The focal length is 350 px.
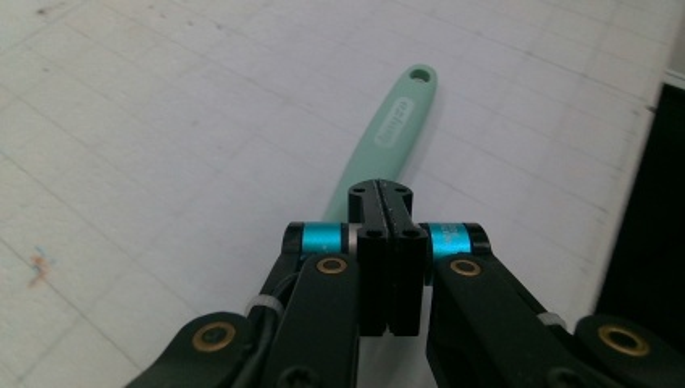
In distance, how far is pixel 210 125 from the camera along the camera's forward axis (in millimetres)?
135

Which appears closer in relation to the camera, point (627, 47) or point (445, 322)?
point (445, 322)

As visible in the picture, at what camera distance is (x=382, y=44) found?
156mm

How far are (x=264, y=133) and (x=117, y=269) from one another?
0.066m

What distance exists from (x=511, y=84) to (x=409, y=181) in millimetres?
66

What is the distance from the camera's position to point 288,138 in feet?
0.433

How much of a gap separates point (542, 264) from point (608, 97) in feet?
0.270

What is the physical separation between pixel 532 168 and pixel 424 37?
0.077 meters

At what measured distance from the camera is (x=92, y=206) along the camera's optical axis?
4.68 inches

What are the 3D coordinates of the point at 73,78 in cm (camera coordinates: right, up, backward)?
(-11.4, 4.9, -14.8)

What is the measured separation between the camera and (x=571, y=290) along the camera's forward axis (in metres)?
0.104

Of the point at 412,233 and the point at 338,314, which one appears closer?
the point at 338,314

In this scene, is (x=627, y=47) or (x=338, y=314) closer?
(x=338, y=314)

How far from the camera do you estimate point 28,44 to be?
0.158 meters

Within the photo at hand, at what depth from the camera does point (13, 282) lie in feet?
0.349

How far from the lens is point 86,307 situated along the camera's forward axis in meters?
0.103

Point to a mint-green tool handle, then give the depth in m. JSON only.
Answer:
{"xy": [390, 126], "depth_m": 0.128}

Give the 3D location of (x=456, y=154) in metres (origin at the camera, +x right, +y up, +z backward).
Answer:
(0.041, 0.014, -0.128)
